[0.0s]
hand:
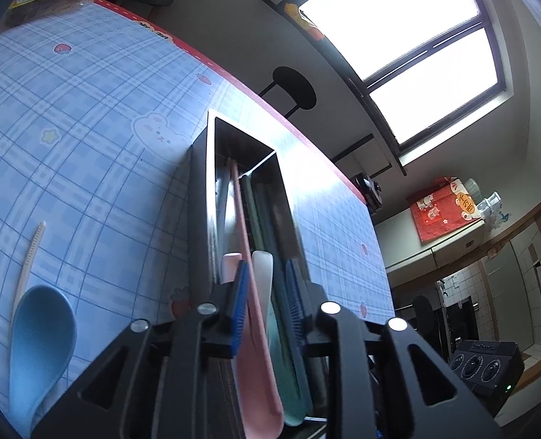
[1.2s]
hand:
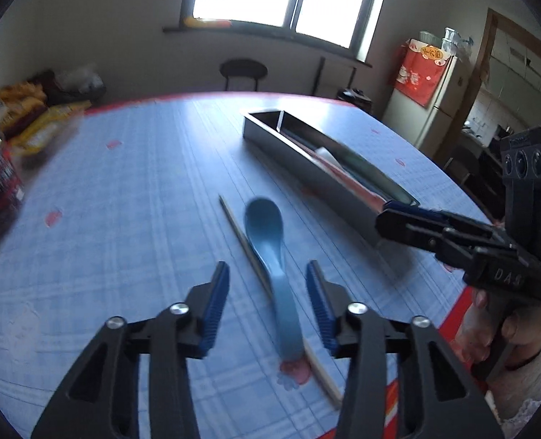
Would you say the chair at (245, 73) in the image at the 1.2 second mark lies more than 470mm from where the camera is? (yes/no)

yes

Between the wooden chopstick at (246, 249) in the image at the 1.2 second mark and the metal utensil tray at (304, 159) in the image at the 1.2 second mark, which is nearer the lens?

The wooden chopstick.

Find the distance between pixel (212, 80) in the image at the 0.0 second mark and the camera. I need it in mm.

Roughly 296mm from the viewpoint.

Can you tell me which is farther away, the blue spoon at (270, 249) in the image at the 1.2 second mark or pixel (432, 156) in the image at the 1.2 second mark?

Pixel (432, 156) in the image at the 1.2 second mark is further away.

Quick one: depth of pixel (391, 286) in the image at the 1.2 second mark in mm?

Pixel (391, 286) in the image at the 1.2 second mark sits about 191mm away.

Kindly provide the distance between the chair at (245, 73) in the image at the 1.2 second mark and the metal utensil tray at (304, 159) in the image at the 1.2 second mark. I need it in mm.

About 968mm apart.

